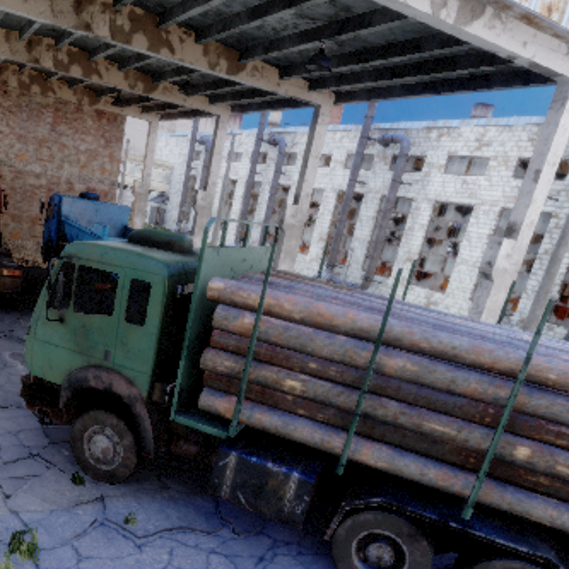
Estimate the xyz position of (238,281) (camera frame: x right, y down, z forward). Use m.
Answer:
(-0.66, -0.01, 7.62)

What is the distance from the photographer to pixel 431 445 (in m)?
6.77

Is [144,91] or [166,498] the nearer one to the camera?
[166,498]

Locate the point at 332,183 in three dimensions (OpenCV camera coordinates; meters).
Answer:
(3.20, -7.17, 44.75)

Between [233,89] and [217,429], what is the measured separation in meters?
14.9

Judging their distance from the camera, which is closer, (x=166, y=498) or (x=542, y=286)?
(x=166, y=498)

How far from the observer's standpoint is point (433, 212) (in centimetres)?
3712

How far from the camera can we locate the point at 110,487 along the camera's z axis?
7916mm

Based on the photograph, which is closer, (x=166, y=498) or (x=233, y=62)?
(x=166, y=498)

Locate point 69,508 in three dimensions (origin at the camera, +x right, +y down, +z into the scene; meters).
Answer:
(-3.10, 3.24, 7.13)

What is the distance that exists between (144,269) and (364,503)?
432cm

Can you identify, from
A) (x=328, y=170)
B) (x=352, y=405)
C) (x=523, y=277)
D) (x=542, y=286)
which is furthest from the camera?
(x=523, y=277)

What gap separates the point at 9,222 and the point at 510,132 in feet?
86.8

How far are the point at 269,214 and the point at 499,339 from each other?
42.6 meters

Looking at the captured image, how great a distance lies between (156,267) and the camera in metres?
7.56

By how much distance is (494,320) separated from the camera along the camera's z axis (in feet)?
39.1

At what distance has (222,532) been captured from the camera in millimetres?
7608

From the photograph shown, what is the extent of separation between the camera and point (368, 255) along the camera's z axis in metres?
41.9

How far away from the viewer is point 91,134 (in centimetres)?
2642

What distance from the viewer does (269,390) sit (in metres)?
7.23

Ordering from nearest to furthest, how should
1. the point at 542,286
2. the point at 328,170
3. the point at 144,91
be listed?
1. the point at 144,91
2. the point at 542,286
3. the point at 328,170

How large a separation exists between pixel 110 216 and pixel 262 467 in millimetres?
17549

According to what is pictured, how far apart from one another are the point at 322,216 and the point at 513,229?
111ft
